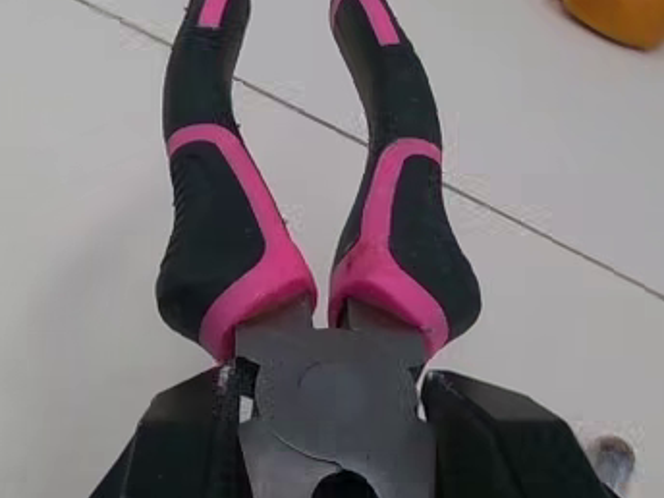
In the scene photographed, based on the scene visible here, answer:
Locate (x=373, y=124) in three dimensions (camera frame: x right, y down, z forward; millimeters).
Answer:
(7, -21, 136)

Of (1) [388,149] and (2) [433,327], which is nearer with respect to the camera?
(2) [433,327]

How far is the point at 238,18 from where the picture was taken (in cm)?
14.7

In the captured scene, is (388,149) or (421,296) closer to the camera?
(421,296)

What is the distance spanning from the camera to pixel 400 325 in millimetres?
105

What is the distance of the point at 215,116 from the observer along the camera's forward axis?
0.417ft

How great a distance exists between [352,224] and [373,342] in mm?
26

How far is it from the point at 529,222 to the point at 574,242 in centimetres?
2.0

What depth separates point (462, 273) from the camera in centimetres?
11.5

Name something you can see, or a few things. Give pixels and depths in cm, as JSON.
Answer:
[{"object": "pink-and-black pliers", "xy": [373, 273], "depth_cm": 10.7}]

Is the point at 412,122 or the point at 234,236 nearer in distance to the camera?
the point at 234,236

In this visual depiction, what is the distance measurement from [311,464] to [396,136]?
0.063 metres

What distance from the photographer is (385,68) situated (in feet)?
0.457

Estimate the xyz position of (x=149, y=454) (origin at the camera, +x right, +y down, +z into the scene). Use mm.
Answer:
(-17, 20, 70)

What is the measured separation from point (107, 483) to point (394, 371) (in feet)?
0.136

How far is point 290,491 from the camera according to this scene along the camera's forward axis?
0.271 ft

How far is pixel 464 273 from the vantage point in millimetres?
115

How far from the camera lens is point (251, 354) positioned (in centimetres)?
9.6
